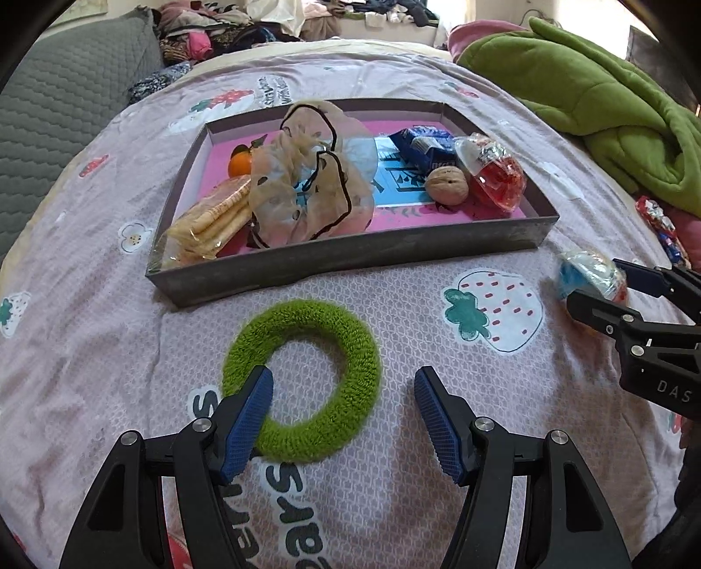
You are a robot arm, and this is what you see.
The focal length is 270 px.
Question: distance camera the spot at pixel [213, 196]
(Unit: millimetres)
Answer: 154 mm

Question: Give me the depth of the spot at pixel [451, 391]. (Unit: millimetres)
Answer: 120 mm

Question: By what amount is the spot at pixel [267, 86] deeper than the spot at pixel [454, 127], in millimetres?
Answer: 96 mm

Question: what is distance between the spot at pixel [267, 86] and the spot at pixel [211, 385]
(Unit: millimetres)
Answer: 491 mm

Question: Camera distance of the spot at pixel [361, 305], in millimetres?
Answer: 148 mm

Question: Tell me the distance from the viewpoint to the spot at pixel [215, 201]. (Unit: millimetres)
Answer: 147 mm

